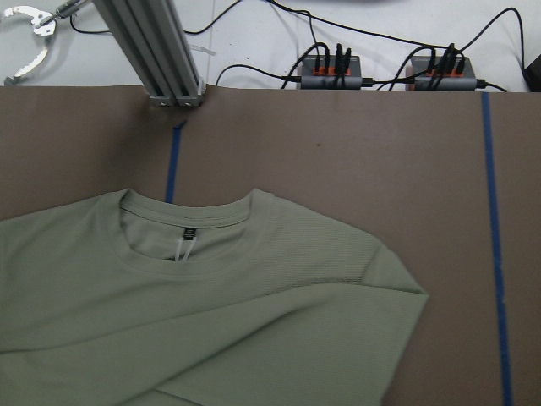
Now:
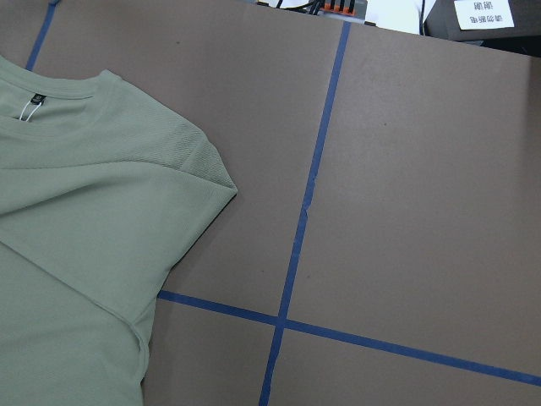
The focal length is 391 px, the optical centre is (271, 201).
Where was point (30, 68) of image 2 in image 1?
[171, 199]
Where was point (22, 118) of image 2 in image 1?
[178, 258]
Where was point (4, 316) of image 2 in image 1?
out of view
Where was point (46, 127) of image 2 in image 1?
[206, 262]
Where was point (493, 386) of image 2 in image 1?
out of view
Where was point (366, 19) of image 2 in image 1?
[476, 76]
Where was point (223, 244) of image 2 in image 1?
[428, 355]
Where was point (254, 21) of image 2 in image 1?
[390, 108]
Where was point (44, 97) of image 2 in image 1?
[195, 230]
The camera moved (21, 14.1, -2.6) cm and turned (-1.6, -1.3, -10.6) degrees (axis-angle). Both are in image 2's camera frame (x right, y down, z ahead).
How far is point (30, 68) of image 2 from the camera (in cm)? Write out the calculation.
In image 1: (171, 199)
Lens distortion: small
Corrected for the turn = (171, 199) rotated by (1.6, 1.3, 10.6) degrees = (183, 171)
Shift in x = 183 - 30 = 153 px
Pixels from centre = 183 - 271 = -88 px
Depth = (focal length · move right - pixels from centre · move ahead) / shift = (391 · 21 - (-88) · (-2.6)) / 153 = (8211 - 228.8) / 153 = 7982.2 / 153 = 52.2 cm
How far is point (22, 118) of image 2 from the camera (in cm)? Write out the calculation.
In image 1: (178, 258)
Lens distortion: small
Corrected for the turn = (178, 258) rotated by (1.6, 1.3, 10.6) degrees = (180, 230)
Shift in x = 180 - 22 = 158 px
Pixels from centre = 180 - 271 = -91 px
Depth = (focal length · move right - pixels from centre · move ahead) / shift = (391 · 21 - (-91) · (-2.6)) / 158 = (8211 - 236.6) / 158 = 7974.4 / 158 = 50.5 cm
